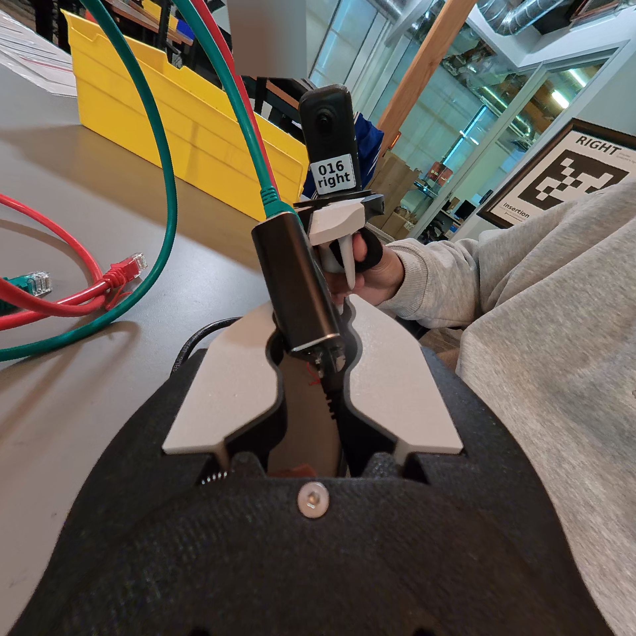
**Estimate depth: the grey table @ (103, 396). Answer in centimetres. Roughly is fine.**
14

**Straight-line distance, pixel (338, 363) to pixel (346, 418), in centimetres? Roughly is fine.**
3

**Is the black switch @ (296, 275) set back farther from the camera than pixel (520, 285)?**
nope

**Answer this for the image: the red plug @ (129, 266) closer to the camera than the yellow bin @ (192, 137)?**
yep

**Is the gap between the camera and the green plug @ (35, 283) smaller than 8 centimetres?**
nope

